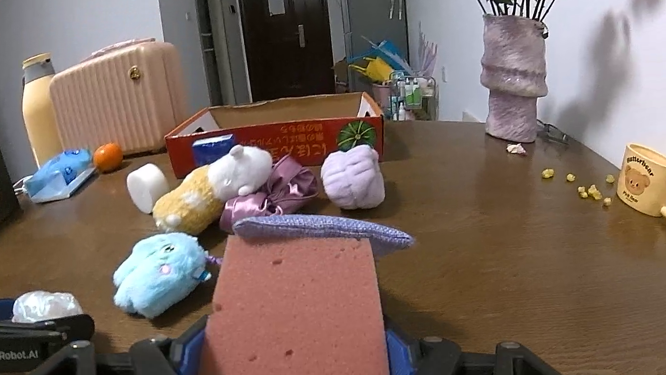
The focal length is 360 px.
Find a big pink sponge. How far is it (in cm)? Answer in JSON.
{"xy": [296, 339], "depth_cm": 11.5}
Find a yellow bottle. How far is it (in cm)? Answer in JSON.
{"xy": [40, 119], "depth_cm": 67.7}
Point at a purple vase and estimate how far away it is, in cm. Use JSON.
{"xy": [515, 43], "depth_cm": 46.6}
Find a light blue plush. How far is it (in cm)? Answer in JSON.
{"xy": [163, 269], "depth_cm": 26.9}
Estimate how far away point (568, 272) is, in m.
0.255
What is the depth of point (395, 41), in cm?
267.1
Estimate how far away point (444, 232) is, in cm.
33.5
